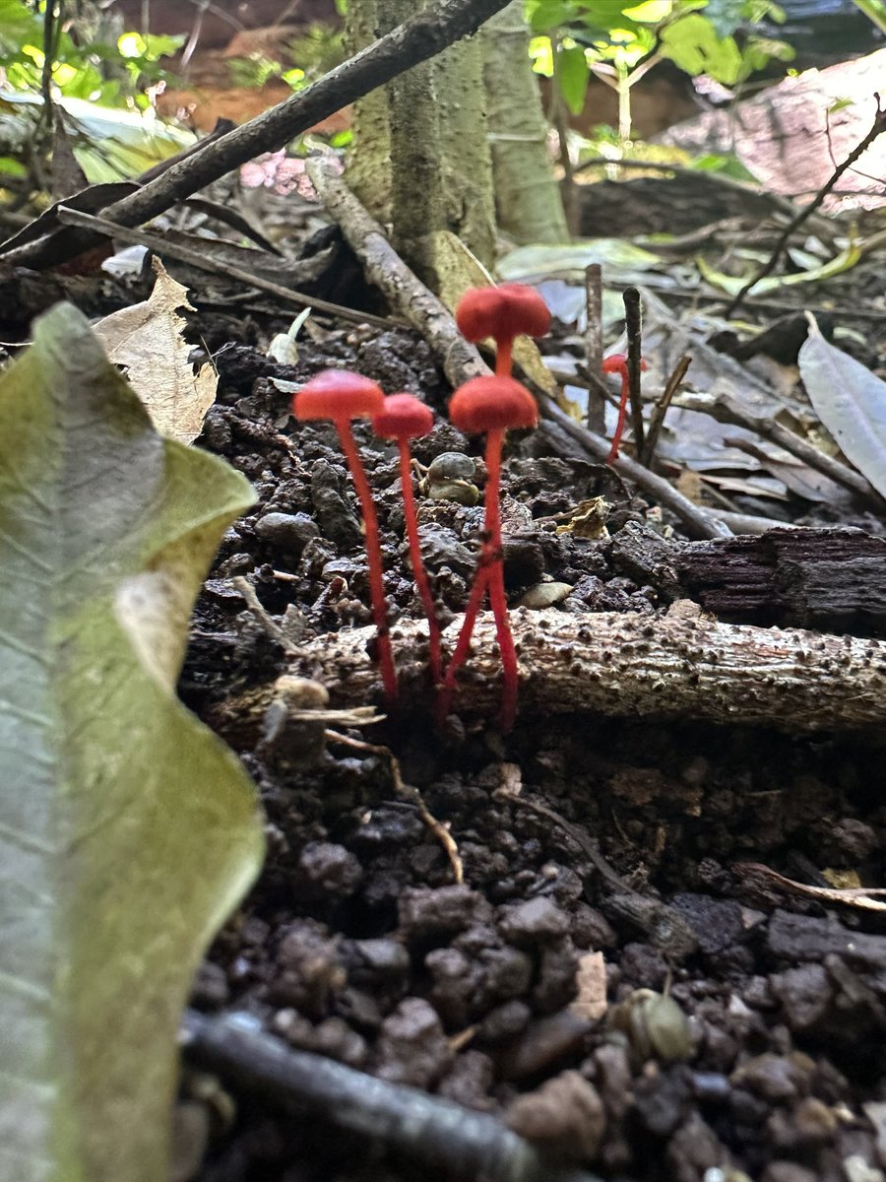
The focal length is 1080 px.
<question>Tell me how long the red mushroom at x=490, y=419 is, end to end. A rough figure will do.</question>
<answer>4 cm.</answer>
<question>Okay, the red mushroom at x=490, y=419 versus the small stone at x=561, y=1116: which one's closer to the camera?</question>
<answer>The small stone.</answer>
<question>How far is the cluster of red mushrooms from me, looking through this camera? A rough figure will do.</question>
<answer>12 cm.</answer>
<question>Check whether the width of the cluster of red mushrooms is under 2 cm.</question>
<answer>No.</answer>
<question>What's the camera depth reading for the mushroom cap at x=491, y=406? A rough figure will do.</question>
<answer>12 cm.</answer>
